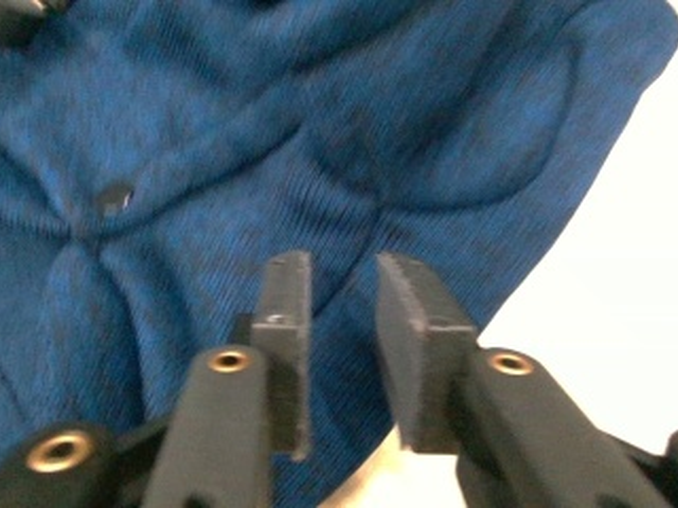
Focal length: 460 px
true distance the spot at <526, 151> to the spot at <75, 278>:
5.3 inches.
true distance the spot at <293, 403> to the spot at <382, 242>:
2.6 inches.
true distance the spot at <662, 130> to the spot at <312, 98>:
4.6 inches.
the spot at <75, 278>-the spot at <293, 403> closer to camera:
The spot at <293, 403>.
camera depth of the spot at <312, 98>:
6.0 inches.
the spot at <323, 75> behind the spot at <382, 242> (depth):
0.8 inches.
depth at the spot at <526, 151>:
5.7 inches.
